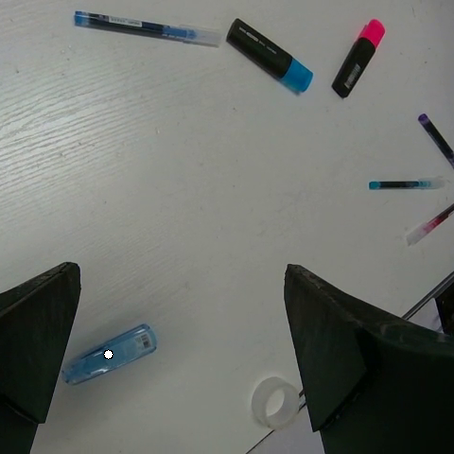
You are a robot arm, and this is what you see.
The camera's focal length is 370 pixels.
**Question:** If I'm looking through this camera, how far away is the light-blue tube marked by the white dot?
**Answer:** Approx. 326 millimetres

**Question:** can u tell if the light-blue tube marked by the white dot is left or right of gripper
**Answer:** Left

